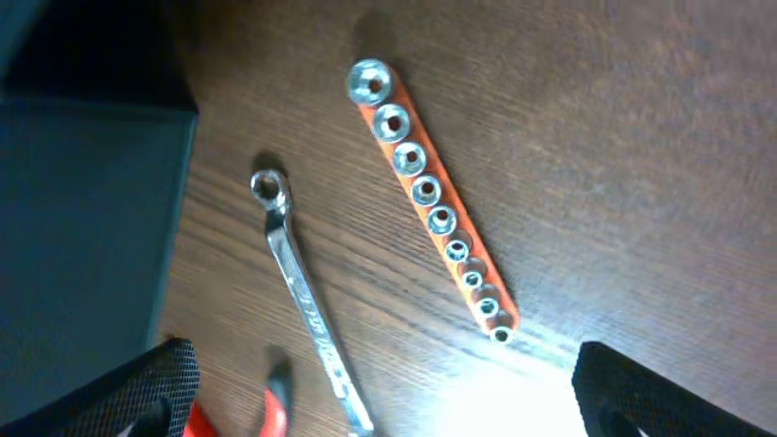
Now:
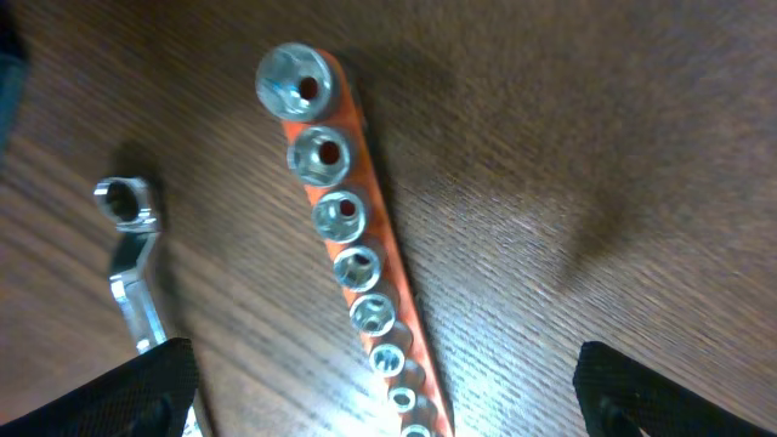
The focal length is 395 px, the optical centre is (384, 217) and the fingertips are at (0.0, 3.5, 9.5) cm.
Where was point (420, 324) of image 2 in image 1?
[477, 233]
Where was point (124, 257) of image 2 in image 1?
[273, 224]
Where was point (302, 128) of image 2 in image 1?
[376, 108]
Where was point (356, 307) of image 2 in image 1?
[428, 220]
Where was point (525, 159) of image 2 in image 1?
[524, 102]
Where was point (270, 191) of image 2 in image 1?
[358, 163]
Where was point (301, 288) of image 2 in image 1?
[389, 227]
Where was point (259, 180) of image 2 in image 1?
[349, 157]
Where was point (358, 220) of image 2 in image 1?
[421, 159]
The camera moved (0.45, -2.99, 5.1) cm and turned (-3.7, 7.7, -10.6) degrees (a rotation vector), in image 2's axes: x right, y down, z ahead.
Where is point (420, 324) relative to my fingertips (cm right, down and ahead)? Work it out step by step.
Same point in image 1: (477, 233)
Lens distortion: small
Corrected for the turn = (477, 233) rotated by (3.7, -7.7, 10.6) degrees = (420, 219)
Parallax in y = 219 − 324 = -105 px
Pixels from centre = 219 − 217 = 2 px
Depth = (focal length × move down − pixels from centre × move ahead) ÷ parallax = (395 × (-2.99) − 2 × 5.1) ÷ (-105) = (-1181.05 − 10.2) ÷ (-105) = -1191.25 ÷ (-105) = 11.3 cm
Right of the camera = (x − centre x) × depth ÷ focal length = (420 − 384) × 11.3 ÷ 395 = 1.0 cm
Down from the camera = (y − centre y) × depth ÷ focal length = (324 − 217) × 11.3 ÷ 395 = 3.1 cm
Offset = (right, down, depth) − fingertips = (1.0, 3.1, 11.3) − (0.0, 3.5, 9.5) = (1.0, -0.4, 1.8) cm
Would the fingertips close on that exact spot? no
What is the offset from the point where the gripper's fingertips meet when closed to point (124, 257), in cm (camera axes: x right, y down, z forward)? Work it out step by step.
Same point in image 1: (273, 224)
Lens distortion: small
Corrected for the turn = (273, 224) rotated by (3.7, -7.7, 10.6) degrees = (216, 172)
Parallax in x = 216 − 124 = 92 px
Pixels from centre = 216 − 384 = -168 px
Depth = (focal length × move right − pixels from centre × move ahead) ÷ parallax = (395 × 0.45 − (-168) × 5.1) ÷ 92 = (177.75 − (-856.8)) ÷ 92 = 1034.55 ÷ 92 = 11.2 cm
Right of the camera = (x − centre x) × depth ÷ focal length = (124 − 384) × 11.2 ÷ 395 = -7.4 cm
Down from the camera = (y − centre y) × depth ÷ focal length = (257 − 217) × 11.2 ÷ 395 = 1.1 cm
Offset = (right, down, depth) − fingertips = (-7.4, 1.1, 11.2) − (0.0, 3.5, 9.5) = (-7.4, -2.4, 1.7) cm
Would the fingertips close on that exact spot? no
